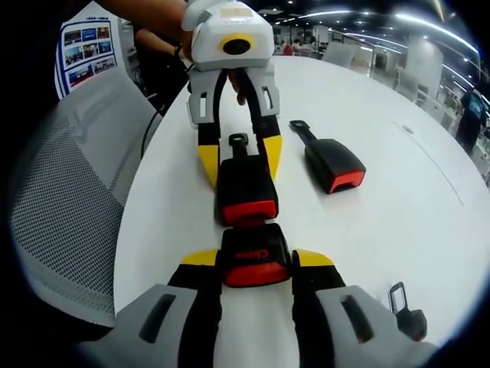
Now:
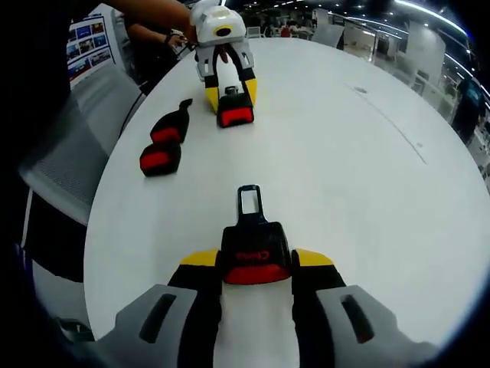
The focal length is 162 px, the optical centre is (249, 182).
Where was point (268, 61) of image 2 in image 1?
[308, 85]
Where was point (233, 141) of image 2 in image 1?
[351, 217]
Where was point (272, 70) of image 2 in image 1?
[322, 98]
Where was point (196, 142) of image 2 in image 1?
[299, 218]
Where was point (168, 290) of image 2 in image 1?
on the gripper
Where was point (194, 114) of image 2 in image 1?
hidden
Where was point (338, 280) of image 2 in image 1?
on the gripper
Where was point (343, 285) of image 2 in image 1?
on the gripper
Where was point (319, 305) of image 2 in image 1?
on the gripper
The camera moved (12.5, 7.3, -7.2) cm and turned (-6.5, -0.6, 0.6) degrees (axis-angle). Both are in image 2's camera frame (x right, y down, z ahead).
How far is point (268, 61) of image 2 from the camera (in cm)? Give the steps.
Match in image 1: (308, 85)
Lens distortion: too large to triangulate
Depth by eye ≈ 47.2 cm
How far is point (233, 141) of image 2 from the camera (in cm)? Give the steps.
Match in image 1: (351, 217)
Lens distortion: too large to triangulate
Depth by eye ≈ 21.1 cm
